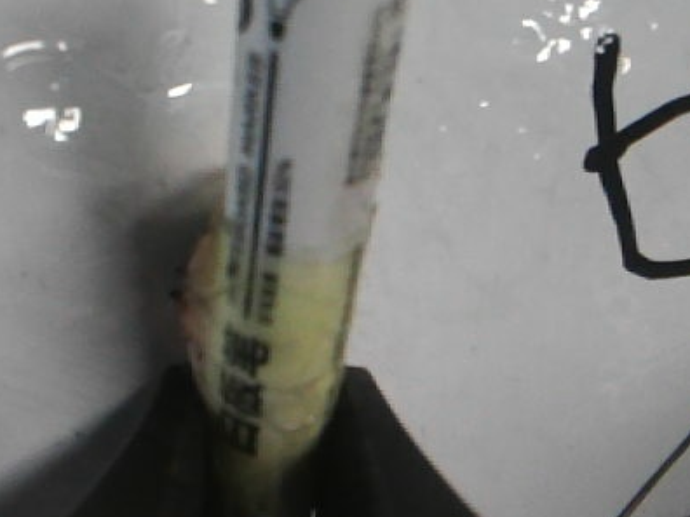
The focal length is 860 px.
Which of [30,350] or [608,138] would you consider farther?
[608,138]

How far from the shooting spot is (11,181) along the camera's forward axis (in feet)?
0.305

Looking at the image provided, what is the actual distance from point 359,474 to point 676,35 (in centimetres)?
9.6

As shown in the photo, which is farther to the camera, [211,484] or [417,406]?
[417,406]

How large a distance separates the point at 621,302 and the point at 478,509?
0.042m

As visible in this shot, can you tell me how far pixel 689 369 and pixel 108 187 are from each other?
11.9 cm

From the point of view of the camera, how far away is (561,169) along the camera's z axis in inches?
5.39

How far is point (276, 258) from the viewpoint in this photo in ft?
0.251

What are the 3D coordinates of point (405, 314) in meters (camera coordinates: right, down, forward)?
(0.009, 0.008, 0.126)

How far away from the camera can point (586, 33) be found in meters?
0.132

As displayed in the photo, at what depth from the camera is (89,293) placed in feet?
0.331

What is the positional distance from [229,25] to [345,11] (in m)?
0.041

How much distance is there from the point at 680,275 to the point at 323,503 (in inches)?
3.53

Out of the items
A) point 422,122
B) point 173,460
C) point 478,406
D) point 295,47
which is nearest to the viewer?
point 295,47

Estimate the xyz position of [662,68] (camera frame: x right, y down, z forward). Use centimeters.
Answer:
(5.2, -3.1, 14.4)

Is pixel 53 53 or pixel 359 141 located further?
pixel 53 53

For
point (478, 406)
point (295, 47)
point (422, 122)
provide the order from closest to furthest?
point (295, 47) < point (422, 122) < point (478, 406)

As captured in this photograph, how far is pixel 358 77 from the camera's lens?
68 mm

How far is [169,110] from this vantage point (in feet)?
0.329

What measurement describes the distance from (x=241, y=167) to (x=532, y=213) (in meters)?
0.072

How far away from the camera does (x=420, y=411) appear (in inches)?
5.25

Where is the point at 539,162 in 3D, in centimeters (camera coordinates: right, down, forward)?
(3.0, -1.5, 13.4)

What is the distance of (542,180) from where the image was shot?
135 mm
